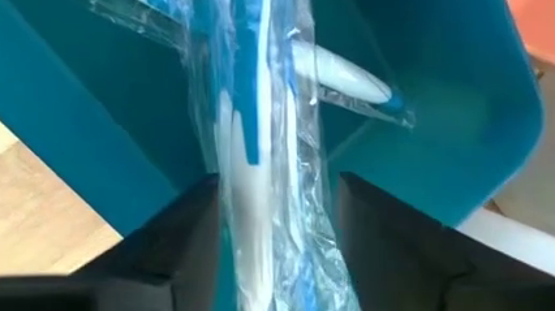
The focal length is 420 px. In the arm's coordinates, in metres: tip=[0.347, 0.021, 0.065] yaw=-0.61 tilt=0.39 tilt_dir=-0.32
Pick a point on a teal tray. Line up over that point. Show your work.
Teal tray: at (12, 70)
Where the gripper would land: (275, 187)
Gap right in the image ~ -0.061 m
Gap up in the image ~ 0.029 m
Image right, in the arm's axes = (cos(yaw), sin(yaw)) = (cos(-0.61), sin(-0.61)) = (0.820, -0.573)
Image up, in the arm's axes = (-sin(yaw), cos(yaw)) = (0.573, 0.820)
Move = gap right * image right + gap up * image up = -0.061 * (0.820, -0.573) + 0.029 * (0.573, 0.820) = (-0.033, 0.059) m
Target = tip + move = (0.347, 0.021) + (-0.033, 0.059) = (0.314, 0.080) m
Length of the move = sqrt((-0.033)**2 + 0.059**2) = 0.068 m
Lined up already (within 0.02 m)? 0.068 >= 0.02, so no
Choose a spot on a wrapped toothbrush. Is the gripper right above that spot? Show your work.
Wrapped toothbrush: at (259, 253)
Where the gripper would land: (275, 187)
Gap right in the image ~ -0.008 m
Gap up in the image ~ -0.013 m
Image right, in the arm's axes = (cos(yaw), sin(yaw)) = (cos(-0.61), sin(-0.61)) = (0.820, -0.573)
Image up, in the arm's axes = (-sin(yaw), cos(yaw)) = (0.573, 0.820)
Move = gap right * image right + gap up * image up = -0.008 * (0.820, -0.573) + (-0.013) * (0.573, 0.820) = (-0.014, -0.006) m
Target = tip + move = (0.347, 0.021) + (-0.014, -0.006) = (0.333, 0.015) m
Length of the move = sqrt((-0.014)**2 + (-0.006)**2) = 0.015 m
Lined up (within 0.02 m)? 0.015 < 0.02, so yes
